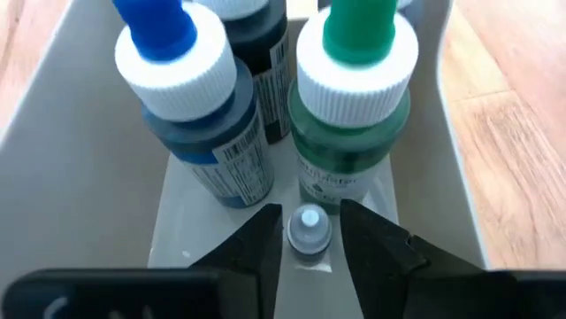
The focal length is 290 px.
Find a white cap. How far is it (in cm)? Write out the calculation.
Location: (183, 87)
Edges: (130, 85), (228, 45)
Size in the image = sqrt((228 - 130)^2 + (85 - 45)^2) = 106 px
Real size ≈ 2.5 cm
Depth = focal length * real size / size in the image = 290 * 2.5 / 106 = 6.8 cm
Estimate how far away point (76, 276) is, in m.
0.036
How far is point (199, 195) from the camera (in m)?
0.155
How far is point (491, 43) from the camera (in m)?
0.186
